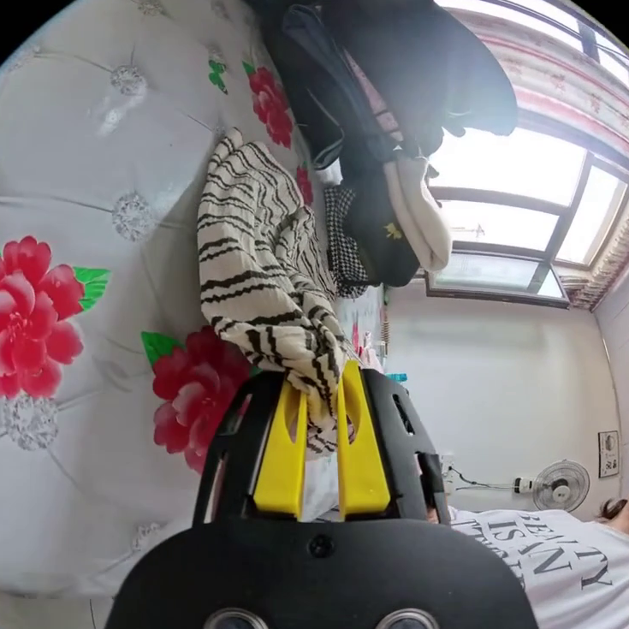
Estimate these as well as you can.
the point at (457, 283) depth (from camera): 1918 mm
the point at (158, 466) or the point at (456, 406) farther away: The point at (456, 406)
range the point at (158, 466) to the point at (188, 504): 47 mm
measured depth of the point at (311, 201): 453 mm
